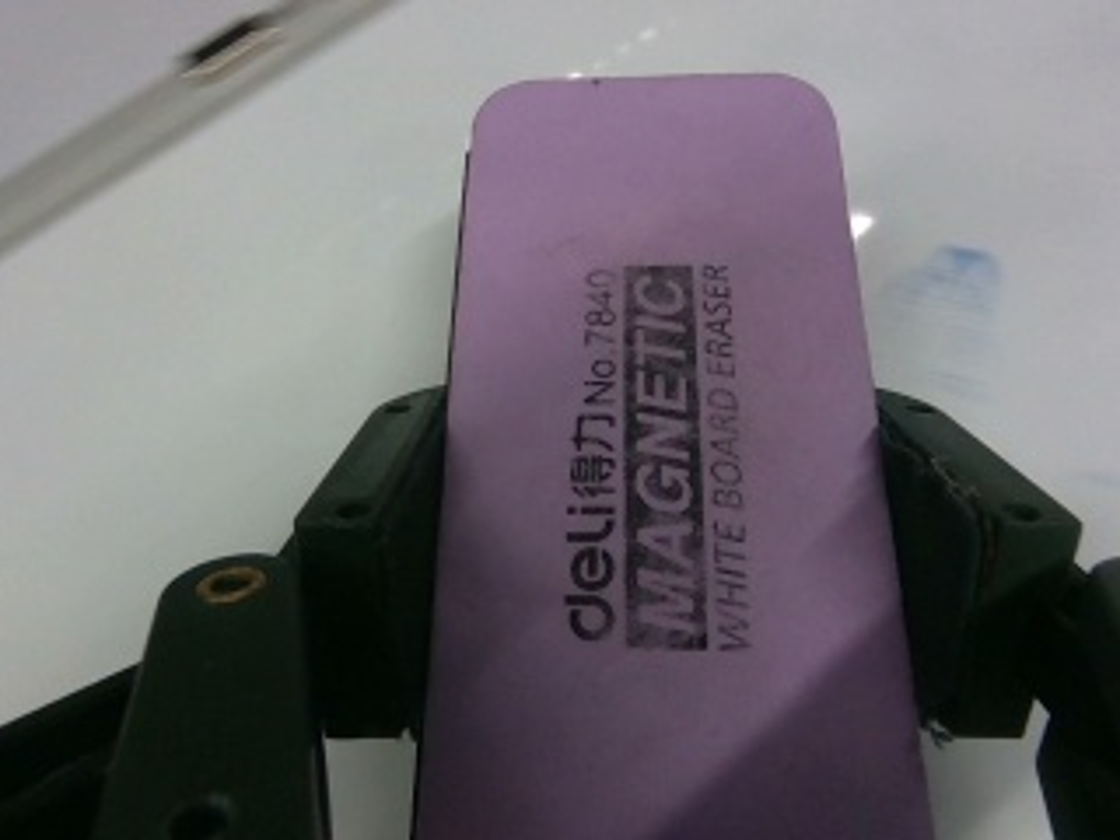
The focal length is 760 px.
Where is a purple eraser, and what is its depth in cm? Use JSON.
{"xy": [673, 687], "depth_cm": 7.3}
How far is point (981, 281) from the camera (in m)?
0.122
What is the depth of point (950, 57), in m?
0.139
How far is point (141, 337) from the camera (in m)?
0.140
